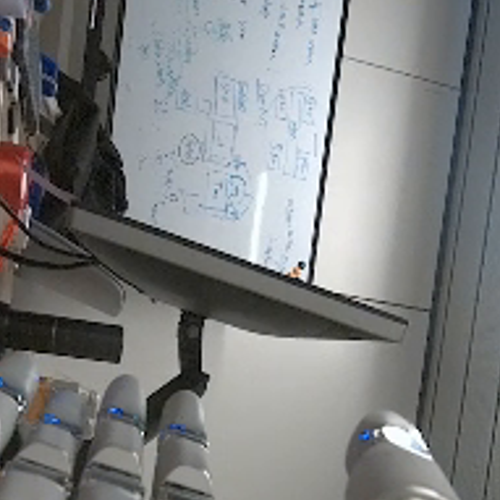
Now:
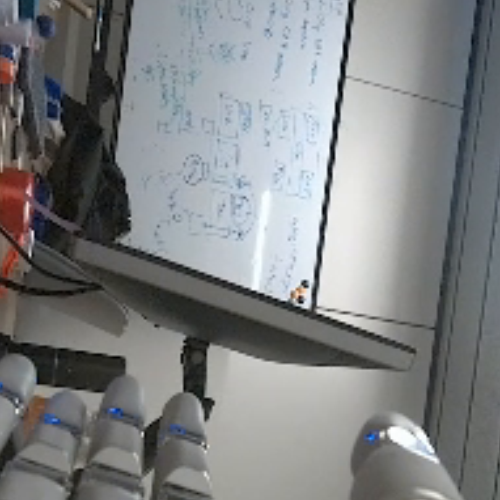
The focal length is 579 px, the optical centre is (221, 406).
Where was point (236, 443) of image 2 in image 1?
[231, 421]
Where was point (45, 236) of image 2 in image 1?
[43, 212]
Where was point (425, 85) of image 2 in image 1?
[421, 65]
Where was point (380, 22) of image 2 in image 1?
[378, 1]
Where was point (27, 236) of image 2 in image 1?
[24, 212]
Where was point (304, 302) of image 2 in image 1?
[301, 280]
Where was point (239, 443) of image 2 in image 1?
[234, 421]
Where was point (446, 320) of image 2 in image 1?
[441, 300]
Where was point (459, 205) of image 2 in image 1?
[455, 187]
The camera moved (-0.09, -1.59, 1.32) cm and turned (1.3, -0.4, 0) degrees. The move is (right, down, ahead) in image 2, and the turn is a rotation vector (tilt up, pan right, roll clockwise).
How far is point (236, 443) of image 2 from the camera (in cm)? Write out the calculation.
Same point in image 1: (231, 421)
Lens distortion: small
Without the rotation = (231, 421) rotated by (-1.3, 0.4, 0) degrees = (235, 434)
Shift in y = 434 - 443 = -9 px, too small to triangulate
Estimated depth ~ 233.7 cm
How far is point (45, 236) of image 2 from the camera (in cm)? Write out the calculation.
Same point in image 1: (43, 212)
Lens distortion: small, but non-square pixels can throw off triangulation
Estimated depth ~ 148.7 cm
